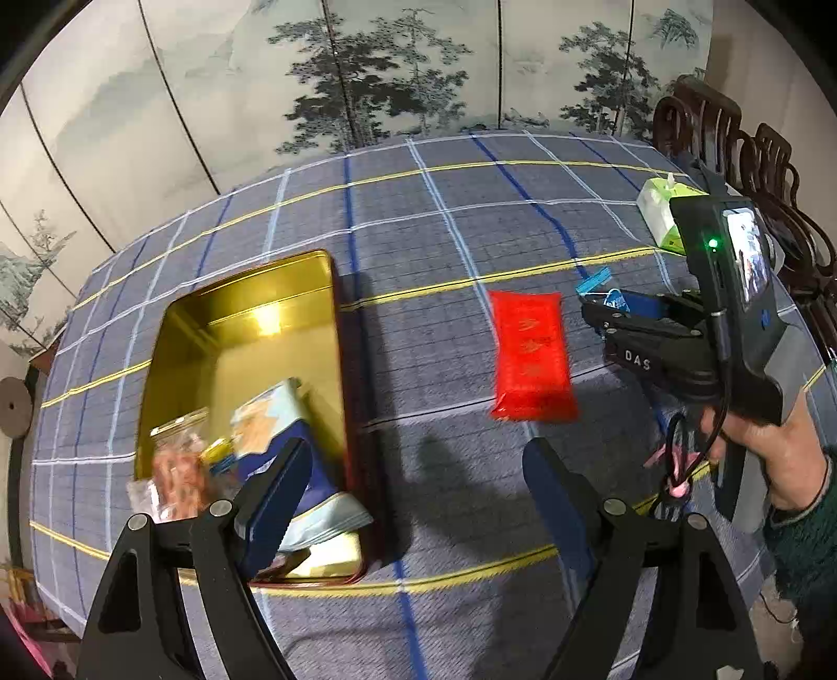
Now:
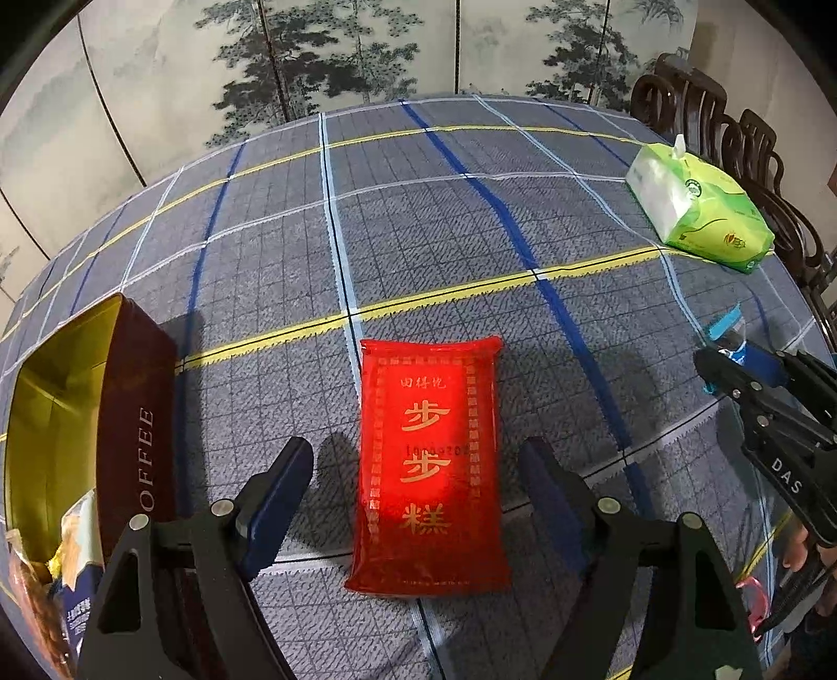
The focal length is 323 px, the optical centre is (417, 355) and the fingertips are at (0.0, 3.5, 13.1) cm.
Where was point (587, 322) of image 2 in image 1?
[605, 289]
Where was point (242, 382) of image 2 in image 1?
[412, 312]
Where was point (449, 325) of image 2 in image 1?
[531, 287]
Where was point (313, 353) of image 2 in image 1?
[457, 298]
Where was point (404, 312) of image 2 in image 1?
[506, 279]
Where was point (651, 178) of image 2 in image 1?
[652, 203]
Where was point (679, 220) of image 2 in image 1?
[668, 232]
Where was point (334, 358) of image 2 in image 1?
[471, 300]
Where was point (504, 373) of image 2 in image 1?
[563, 311]
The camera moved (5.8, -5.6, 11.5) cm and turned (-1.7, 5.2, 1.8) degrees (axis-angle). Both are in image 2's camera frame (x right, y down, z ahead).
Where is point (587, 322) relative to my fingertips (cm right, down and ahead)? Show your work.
Same point in image 1: (605, 289)
Lens distortion: too large to triangulate
Estimated depth ≈ 15.2 cm
Right of the camera ≈ 8.9 cm
Down from the camera ≈ -1.7 cm
Offset = (right, down, depth) - fingertips = (8.9, -1.7, 15.2) - (0.0, 3.5, 13.1) = (8.9, -5.2, 2.1) cm
Would closing now pinch that exact spot? no
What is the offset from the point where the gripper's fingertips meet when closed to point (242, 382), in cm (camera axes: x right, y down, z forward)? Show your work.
Same point in image 1: (412, 312)
Lens distortion: too large to triangulate
Estimated depth ≈ 14.3 cm
Right of the camera ≈ -8.6 cm
Down from the camera ≈ 1.3 cm
Offset = (right, down, depth) - fingertips = (-8.6, 1.3, 14.3) - (0.0, 3.5, 13.1) = (-8.6, -2.2, 1.2) cm
Would closing now pinch that exact spot? no
